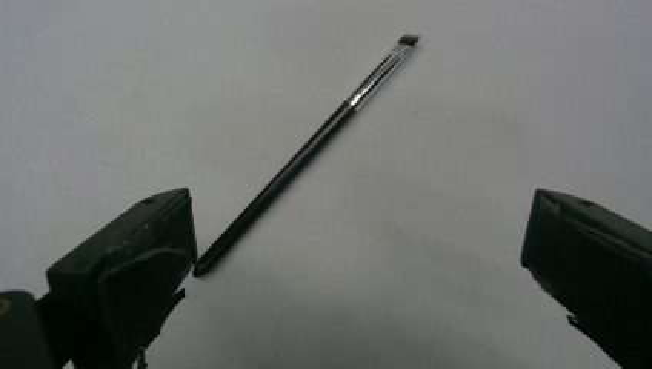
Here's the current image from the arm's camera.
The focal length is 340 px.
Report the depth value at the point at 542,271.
Its depth is about 83 millimetres.

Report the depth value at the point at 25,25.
Its depth is about 188 millimetres.

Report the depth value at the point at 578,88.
Its depth is about 150 millimetres.

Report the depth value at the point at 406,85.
Its depth is about 159 millimetres.

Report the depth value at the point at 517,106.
Its depth is about 151 millimetres.

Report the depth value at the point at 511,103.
Its depth is about 152 millimetres.

